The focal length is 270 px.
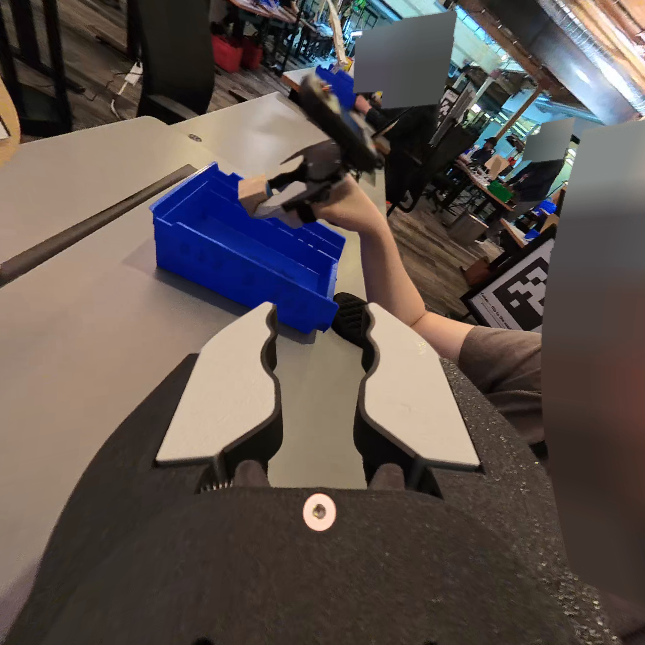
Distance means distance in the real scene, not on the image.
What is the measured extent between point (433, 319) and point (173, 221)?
1.542 feet

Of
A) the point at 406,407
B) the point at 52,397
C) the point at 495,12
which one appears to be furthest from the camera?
the point at 495,12

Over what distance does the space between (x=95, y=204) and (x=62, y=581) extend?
0.548 m

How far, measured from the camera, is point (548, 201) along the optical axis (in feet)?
15.013

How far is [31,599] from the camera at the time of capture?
42mm

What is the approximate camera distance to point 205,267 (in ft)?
1.301

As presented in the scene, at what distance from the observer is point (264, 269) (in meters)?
0.380

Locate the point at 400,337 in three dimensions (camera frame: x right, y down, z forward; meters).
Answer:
(0.030, 0.006, 0.103)

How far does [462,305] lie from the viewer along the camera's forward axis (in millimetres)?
2787

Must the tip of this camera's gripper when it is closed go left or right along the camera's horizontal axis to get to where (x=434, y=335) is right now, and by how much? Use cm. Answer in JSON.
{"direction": "right", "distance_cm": 20.4}

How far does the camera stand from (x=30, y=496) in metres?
0.221

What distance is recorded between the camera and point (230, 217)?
539 millimetres

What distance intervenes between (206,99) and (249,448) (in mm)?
1745

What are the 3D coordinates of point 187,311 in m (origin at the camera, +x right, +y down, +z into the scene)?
(-0.196, -0.015, 0.393)

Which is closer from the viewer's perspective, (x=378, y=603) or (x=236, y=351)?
(x=378, y=603)

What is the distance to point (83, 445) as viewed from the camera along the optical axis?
254mm

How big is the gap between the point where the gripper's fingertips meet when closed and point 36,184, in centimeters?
52.4

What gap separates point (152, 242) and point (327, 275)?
0.315 metres

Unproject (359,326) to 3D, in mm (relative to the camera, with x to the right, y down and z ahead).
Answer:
(74, 8, 542)

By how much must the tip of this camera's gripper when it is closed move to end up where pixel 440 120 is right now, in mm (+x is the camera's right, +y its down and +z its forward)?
(793, -1349, 1675)

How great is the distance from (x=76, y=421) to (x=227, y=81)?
452.9cm

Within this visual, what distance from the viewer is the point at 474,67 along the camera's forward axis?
16.343 ft

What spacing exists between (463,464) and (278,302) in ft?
1.250

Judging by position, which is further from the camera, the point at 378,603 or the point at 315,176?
the point at 315,176

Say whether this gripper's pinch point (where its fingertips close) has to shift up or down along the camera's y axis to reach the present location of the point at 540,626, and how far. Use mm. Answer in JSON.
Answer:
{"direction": "down", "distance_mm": 51}

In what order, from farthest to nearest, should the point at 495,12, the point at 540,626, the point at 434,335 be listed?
1. the point at 495,12
2. the point at 434,335
3. the point at 540,626

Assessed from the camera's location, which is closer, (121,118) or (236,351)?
(236,351)
